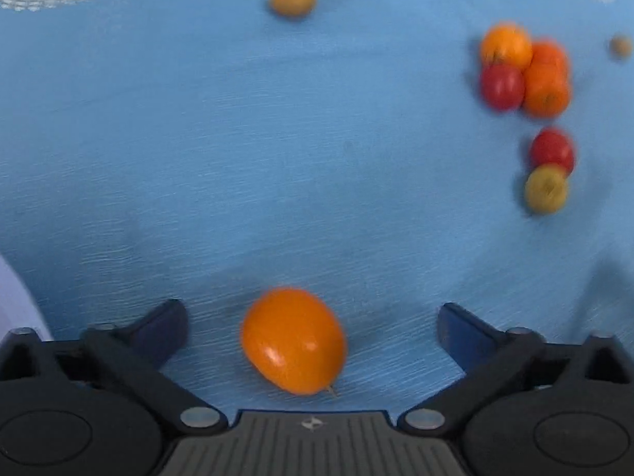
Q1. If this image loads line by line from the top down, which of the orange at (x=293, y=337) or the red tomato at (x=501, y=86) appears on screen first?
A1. the red tomato

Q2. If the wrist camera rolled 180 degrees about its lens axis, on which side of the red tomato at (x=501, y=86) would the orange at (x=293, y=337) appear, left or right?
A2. right

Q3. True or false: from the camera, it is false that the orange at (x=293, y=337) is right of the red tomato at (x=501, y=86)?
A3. true

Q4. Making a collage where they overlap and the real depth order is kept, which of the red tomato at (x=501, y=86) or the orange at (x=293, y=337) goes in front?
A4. the orange

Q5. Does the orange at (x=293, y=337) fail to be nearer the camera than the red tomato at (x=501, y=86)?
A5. no

